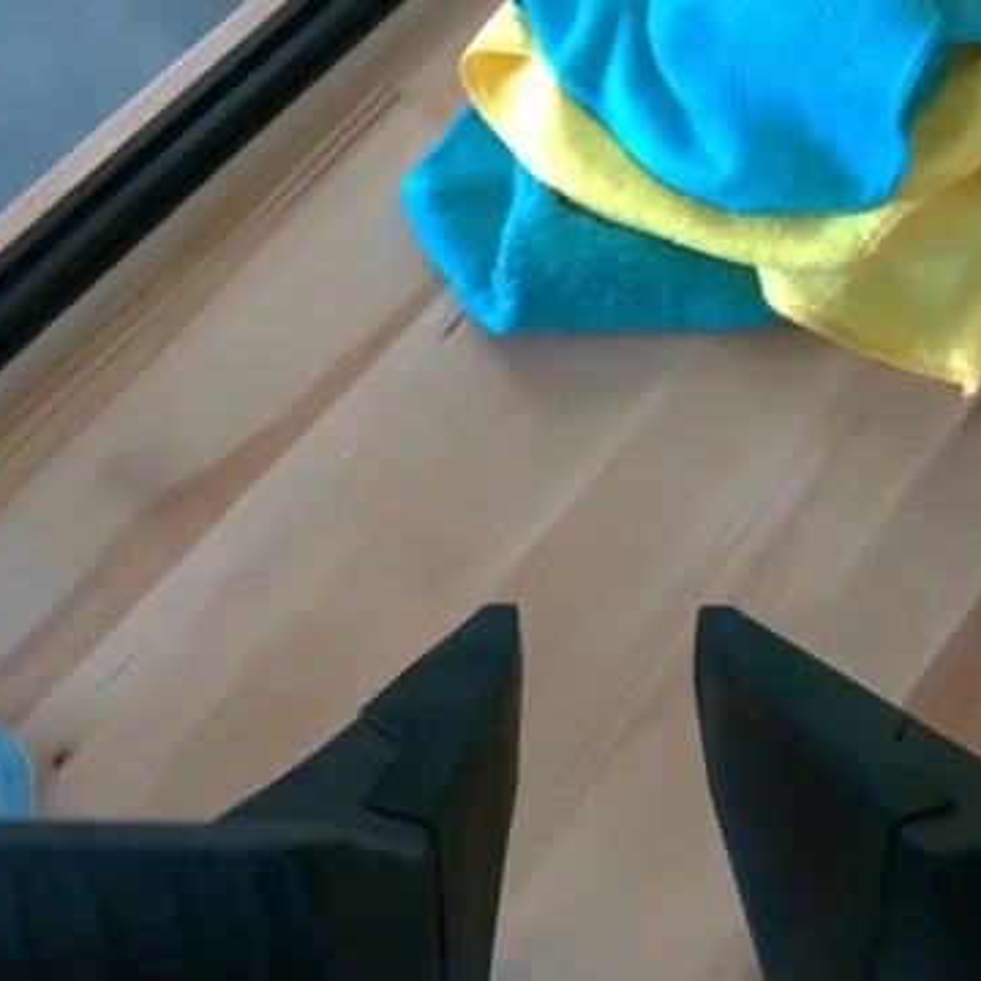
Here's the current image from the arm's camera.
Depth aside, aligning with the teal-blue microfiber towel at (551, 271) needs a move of 0.006 m left and 0.025 m up.
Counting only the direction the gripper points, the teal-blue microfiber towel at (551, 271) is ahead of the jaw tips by 0.216 m.
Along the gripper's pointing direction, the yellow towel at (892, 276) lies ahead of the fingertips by 0.225 m.
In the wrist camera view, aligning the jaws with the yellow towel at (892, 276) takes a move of 0.115 m right and 0.023 m up.
